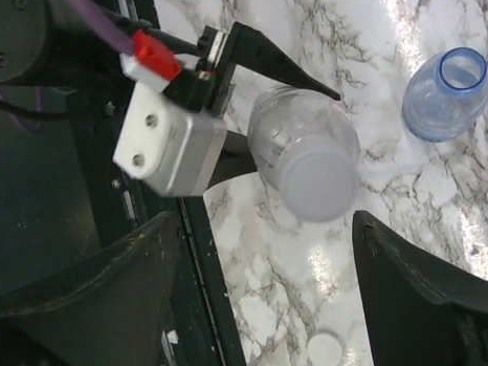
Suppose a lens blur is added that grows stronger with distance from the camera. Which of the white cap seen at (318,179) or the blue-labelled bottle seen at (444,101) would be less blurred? the white cap
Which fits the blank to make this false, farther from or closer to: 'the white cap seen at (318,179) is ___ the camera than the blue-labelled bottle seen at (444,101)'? farther from
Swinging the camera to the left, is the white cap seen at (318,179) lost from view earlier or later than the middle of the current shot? earlier
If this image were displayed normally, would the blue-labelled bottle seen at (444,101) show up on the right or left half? right
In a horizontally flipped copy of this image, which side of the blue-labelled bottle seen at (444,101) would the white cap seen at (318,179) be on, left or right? right
